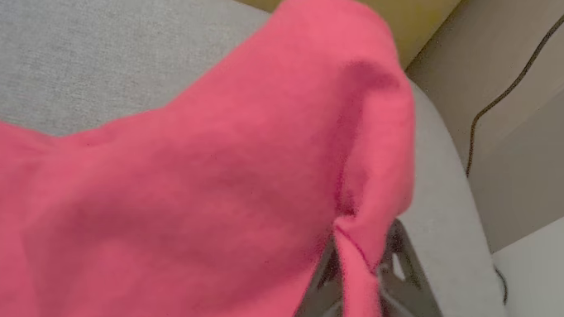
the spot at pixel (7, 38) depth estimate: 22.5 centimeters.
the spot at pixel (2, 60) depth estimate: 21.6 centimeters.
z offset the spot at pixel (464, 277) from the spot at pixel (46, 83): 4.4 centimeters.
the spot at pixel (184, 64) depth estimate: 26.0 centimeters.
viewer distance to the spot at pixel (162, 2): 28.9 centimeters.
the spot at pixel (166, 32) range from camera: 27.0 centimeters.
